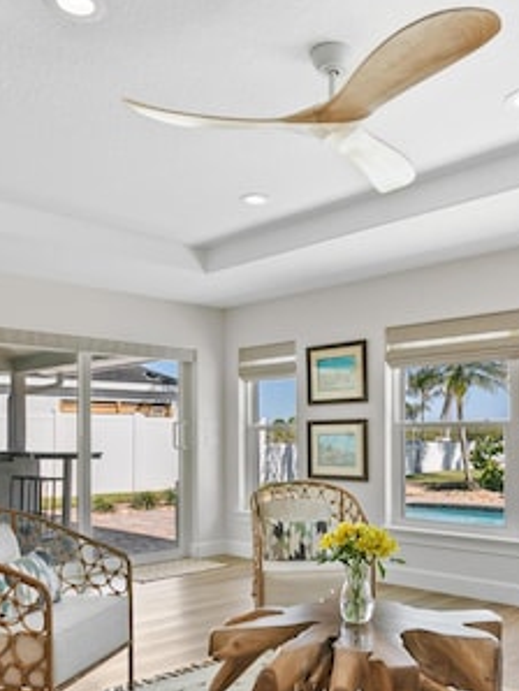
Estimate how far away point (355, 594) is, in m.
2.762
